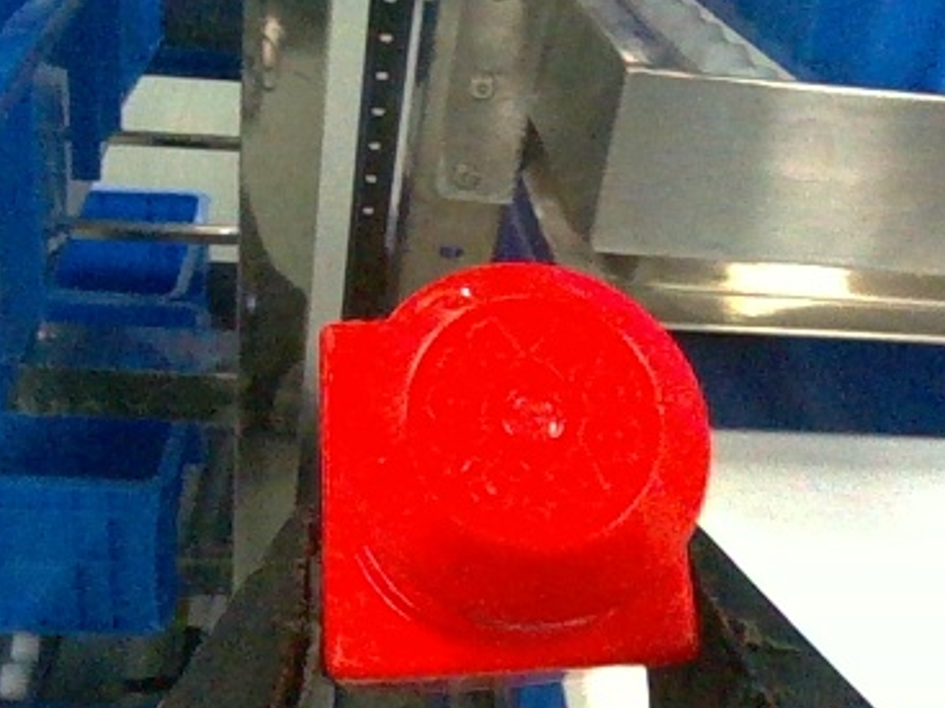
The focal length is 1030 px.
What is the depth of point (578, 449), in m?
0.075
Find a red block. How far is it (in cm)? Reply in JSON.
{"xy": [513, 480], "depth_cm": 7.4}
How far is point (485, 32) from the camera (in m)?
0.461
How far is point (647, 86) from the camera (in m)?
0.347
